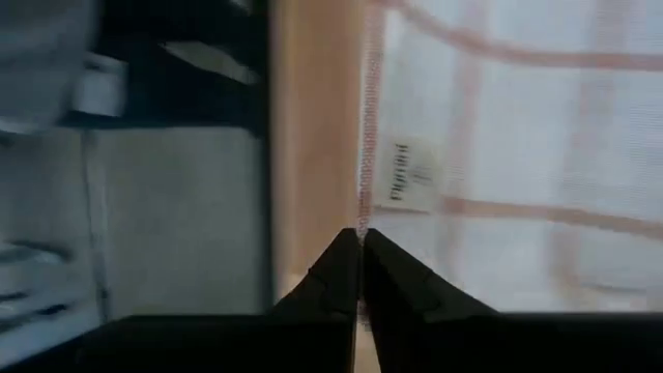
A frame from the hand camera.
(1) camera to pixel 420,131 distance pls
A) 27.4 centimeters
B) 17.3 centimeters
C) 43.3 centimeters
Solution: B) 17.3 centimeters
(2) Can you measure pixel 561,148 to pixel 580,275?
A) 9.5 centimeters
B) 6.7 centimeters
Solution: B) 6.7 centimeters
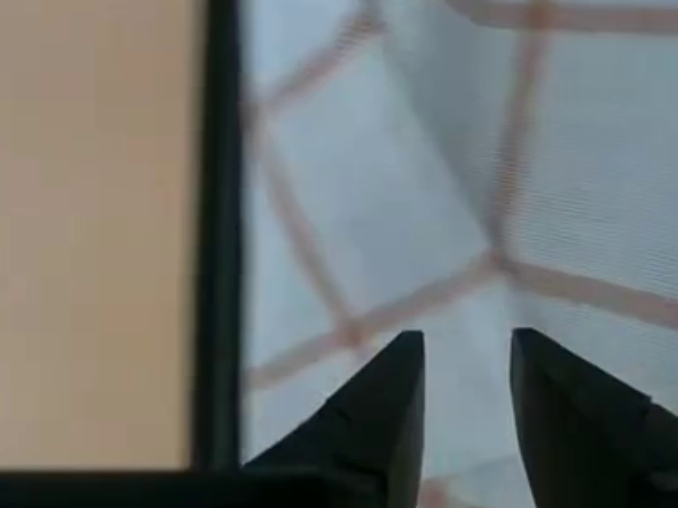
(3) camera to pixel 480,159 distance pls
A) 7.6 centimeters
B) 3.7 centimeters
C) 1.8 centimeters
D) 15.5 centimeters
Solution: D) 15.5 centimeters
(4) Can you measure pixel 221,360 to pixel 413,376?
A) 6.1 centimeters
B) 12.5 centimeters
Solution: B) 12.5 centimeters
